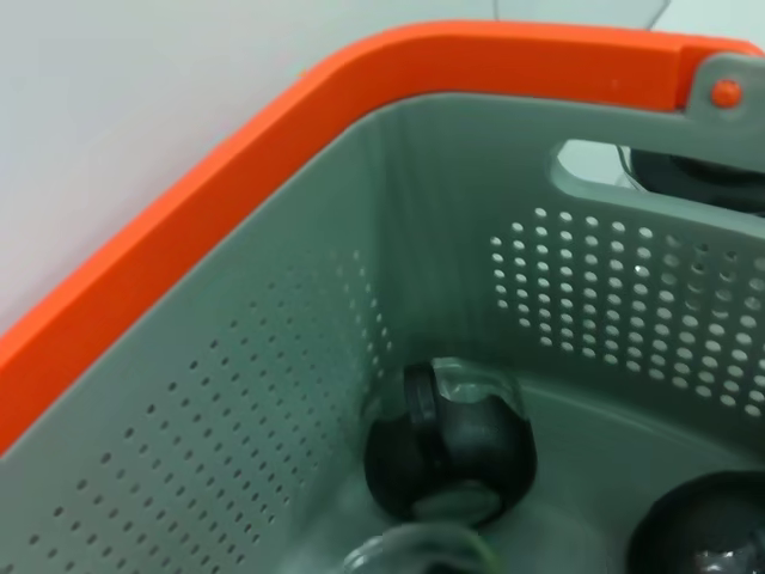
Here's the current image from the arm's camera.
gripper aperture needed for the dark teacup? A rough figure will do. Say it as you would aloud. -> seven centimetres
